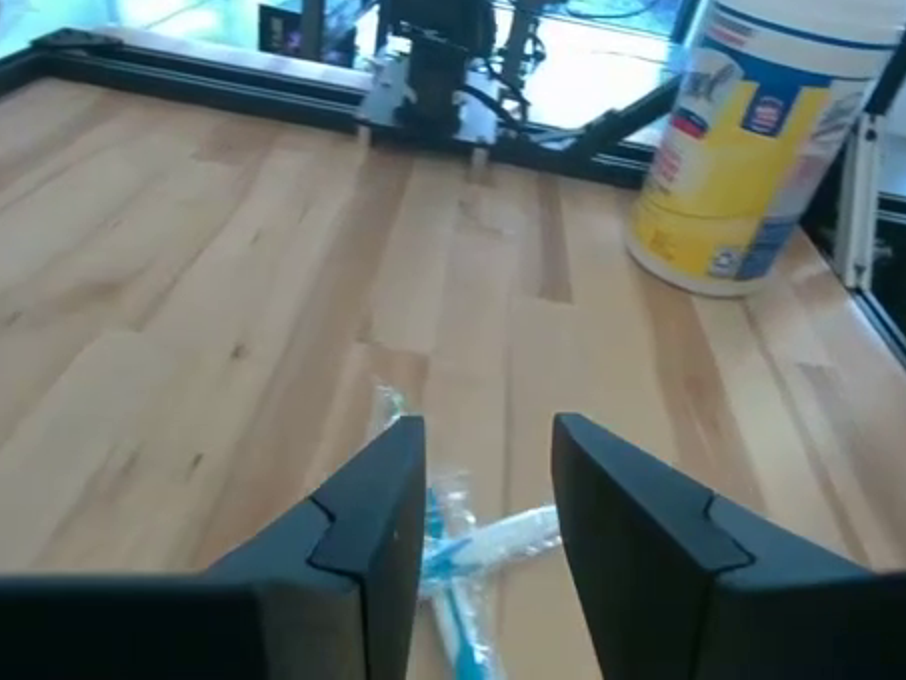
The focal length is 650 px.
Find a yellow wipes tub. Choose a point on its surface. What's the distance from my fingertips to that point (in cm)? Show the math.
Where the fingertips would meet: pixel (496, 439), depth: about 11.0 cm
Yellow wipes tub: pixel (807, 17), depth: about 35.4 cm
Ahead = object depth - fingertip depth = 35.4 - 11.0 = 24.4 cm
Right of the fingertips: about 19.5 cm
Down from the fingertips: about -19.0 cm
Total distance = sqrt(ahead^2 + right^2 + down^2) = sqrt(24.4^2 + 19.5^2 + (-19.0)^2) = 36.6 cm
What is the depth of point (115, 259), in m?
0.39
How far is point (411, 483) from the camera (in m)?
0.08
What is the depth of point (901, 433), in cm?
37.6
